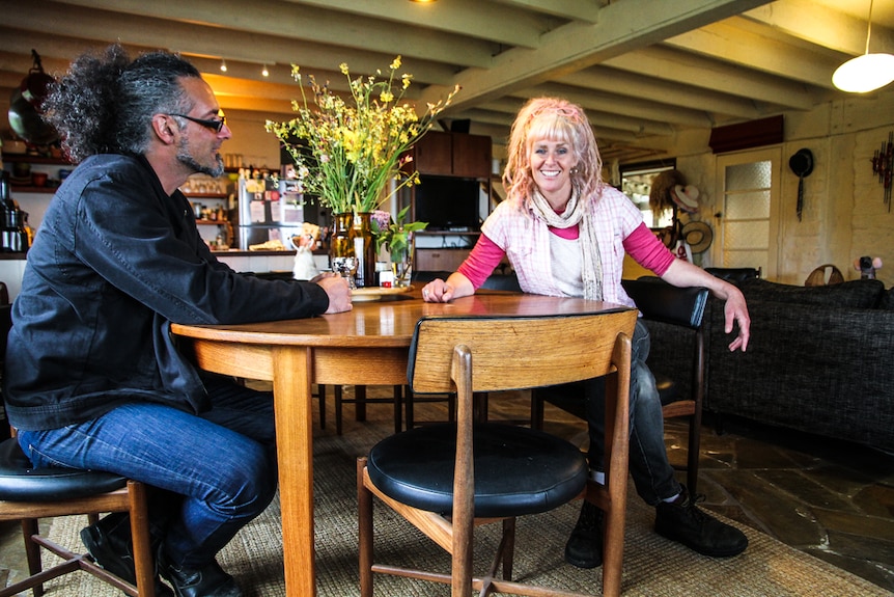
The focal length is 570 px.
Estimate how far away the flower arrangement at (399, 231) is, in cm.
215.0
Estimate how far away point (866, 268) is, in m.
4.938
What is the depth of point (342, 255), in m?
2.029
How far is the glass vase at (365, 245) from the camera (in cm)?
206.8
